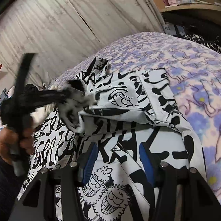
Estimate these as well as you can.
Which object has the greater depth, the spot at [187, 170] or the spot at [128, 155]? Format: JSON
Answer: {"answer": "spot at [128, 155]"}
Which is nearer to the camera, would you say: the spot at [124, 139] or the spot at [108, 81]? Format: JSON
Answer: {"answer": "spot at [124, 139]"}
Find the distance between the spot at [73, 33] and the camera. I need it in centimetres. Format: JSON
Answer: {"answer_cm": 103}
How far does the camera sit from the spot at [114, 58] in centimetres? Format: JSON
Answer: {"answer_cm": 62}
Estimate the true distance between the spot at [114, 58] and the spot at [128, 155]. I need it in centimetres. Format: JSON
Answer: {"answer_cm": 62}
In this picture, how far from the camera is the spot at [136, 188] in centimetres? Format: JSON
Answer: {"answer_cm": 11}
